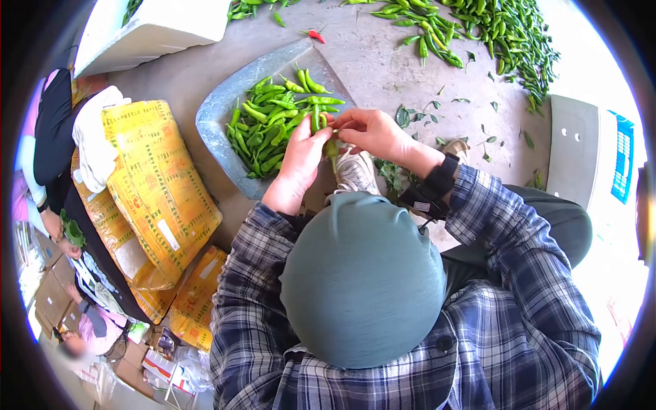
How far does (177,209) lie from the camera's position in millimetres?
422

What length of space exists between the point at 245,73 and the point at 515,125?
2.591ft

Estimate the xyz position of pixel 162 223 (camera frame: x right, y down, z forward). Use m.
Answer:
(-0.400, 0.023, 0.375)

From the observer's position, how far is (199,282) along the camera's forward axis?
20.22 inches

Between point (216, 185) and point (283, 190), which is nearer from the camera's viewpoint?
point (283, 190)

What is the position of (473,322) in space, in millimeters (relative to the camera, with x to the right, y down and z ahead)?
(123, 95, 134)

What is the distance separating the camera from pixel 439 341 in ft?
0.40

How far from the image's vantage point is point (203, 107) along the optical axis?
352 millimetres

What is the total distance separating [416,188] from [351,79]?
0.32 metres

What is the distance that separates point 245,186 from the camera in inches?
17.66

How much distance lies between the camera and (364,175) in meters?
0.47

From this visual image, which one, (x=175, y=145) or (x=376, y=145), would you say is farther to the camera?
(x=175, y=145)

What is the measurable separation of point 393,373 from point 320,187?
0.45 m

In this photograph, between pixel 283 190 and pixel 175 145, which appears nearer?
pixel 283 190

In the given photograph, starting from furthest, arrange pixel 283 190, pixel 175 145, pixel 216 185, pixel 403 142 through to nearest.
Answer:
pixel 216 185 > pixel 175 145 > pixel 283 190 > pixel 403 142

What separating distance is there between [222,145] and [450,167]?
0.47 m

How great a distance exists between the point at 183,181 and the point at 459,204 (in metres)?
0.61

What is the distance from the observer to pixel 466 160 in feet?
1.51

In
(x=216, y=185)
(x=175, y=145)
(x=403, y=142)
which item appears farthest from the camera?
(x=216, y=185)

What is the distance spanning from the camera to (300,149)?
28.7 cm

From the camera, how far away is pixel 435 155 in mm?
247

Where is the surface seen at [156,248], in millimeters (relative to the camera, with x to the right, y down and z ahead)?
(-379, 74, 330)

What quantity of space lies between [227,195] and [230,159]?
18.8 centimetres
